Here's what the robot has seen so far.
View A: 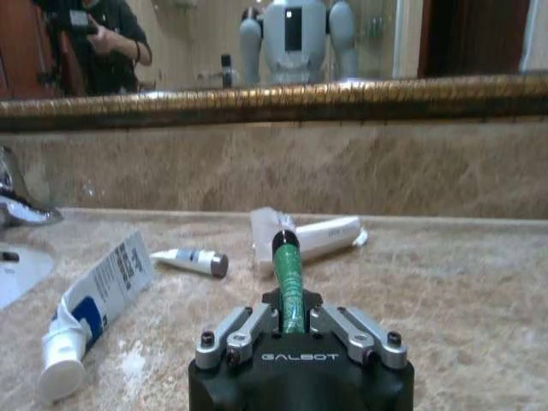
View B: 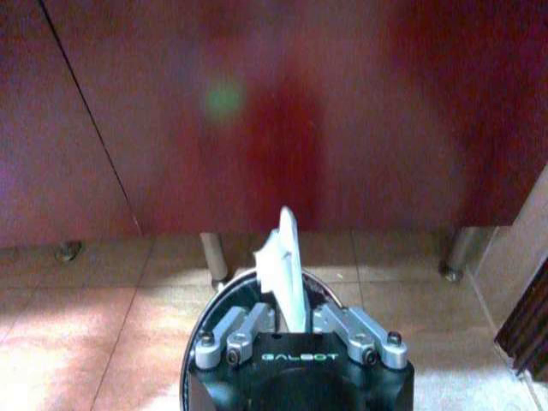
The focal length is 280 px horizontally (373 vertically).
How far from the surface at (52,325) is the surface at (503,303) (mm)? 1086 mm
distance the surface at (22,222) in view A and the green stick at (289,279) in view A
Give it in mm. 600 mm
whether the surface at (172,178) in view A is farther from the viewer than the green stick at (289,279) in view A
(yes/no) Yes
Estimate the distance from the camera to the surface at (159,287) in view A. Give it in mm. 339 mm
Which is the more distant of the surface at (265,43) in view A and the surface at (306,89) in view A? The surface at (265,43) in view A
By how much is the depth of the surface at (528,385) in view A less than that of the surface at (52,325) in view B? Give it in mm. 517 mm
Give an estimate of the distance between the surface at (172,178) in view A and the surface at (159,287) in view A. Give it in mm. 261 mm
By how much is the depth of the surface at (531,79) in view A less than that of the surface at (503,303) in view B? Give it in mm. 178 mm
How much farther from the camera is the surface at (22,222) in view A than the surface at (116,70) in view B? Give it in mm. 120 mm
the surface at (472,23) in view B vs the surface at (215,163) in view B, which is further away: The surface at (215,163) in view B
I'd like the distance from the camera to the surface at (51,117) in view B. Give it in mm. 462 mm
